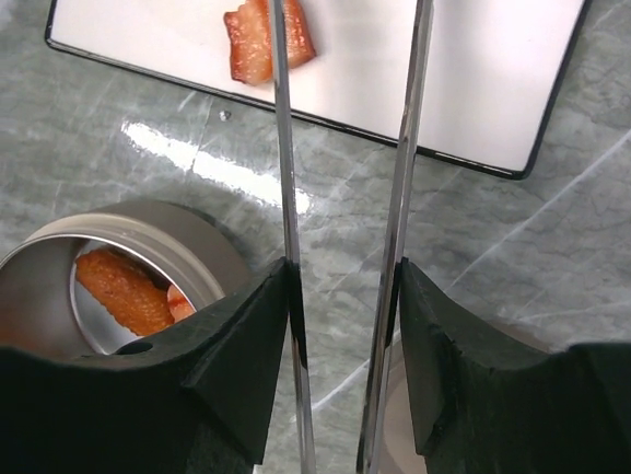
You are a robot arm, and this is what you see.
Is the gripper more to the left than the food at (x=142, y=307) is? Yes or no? No
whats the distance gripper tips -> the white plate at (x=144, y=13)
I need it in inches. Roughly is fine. The white plate at (x=144, y=13) is located 6 in from the end effector's fingertips.
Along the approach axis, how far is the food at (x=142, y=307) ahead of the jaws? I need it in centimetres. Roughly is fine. Moving straight along its axis, the tool tip reaches the level of the food at (x=142, y=307) after 2 cm.
